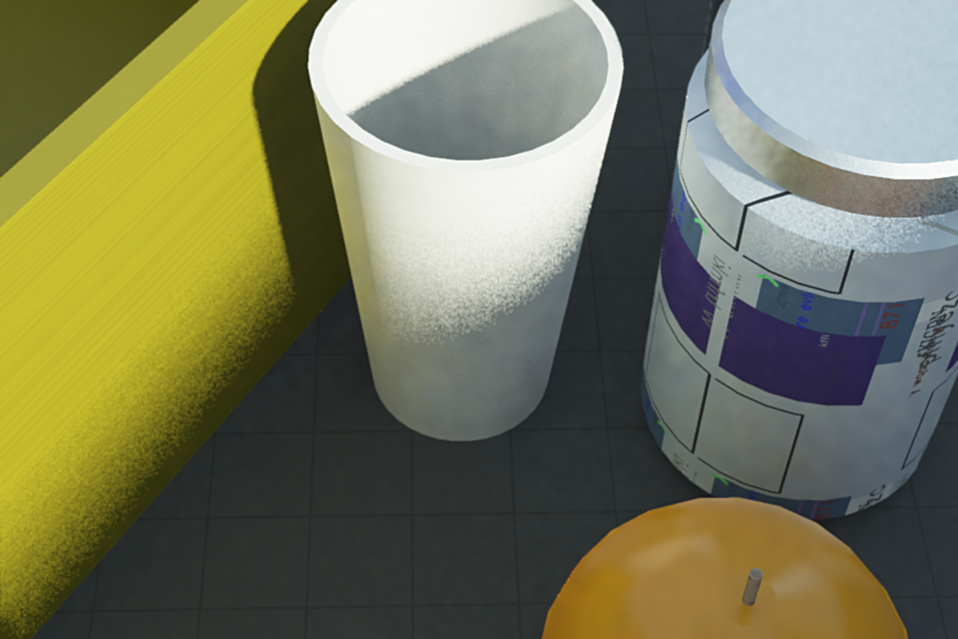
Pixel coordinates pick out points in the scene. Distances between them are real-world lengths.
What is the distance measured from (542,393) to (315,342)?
0.063 meters

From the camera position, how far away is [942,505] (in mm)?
410

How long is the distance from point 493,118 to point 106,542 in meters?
0.140

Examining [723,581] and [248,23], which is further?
[248,23]

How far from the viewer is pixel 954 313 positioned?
34.5 cm

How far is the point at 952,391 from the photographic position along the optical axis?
0.433 m

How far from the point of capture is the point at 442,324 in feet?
1.230

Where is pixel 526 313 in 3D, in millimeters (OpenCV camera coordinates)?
(11, -2, 378)

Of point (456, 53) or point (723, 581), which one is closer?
point (723, 581)

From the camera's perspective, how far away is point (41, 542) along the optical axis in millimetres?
367

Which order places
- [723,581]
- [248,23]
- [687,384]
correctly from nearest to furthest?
[723,581]
[248,23]
[687,384]

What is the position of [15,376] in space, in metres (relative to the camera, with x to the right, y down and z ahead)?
(-0.094, 0.012, 0.329)

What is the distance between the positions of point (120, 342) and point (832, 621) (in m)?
0.163

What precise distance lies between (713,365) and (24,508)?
15.6cm

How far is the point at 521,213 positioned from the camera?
343 millimetres

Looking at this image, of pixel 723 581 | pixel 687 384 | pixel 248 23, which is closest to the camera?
pixel 723 581

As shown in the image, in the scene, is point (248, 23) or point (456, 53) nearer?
point (248, 23)

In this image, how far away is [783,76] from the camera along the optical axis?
32.4 cm

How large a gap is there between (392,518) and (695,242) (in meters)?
0.109

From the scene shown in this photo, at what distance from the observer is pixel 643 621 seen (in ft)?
1.026

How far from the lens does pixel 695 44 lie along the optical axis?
51.6cm

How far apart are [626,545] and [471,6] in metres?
0.130

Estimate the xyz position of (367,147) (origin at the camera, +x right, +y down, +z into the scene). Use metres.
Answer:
(-0.023, -0.035, 0.331)
